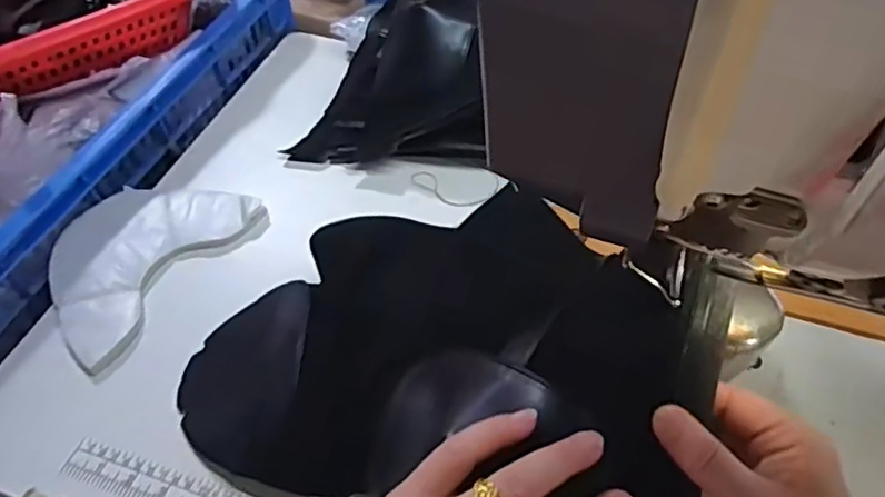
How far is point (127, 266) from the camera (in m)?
0.55
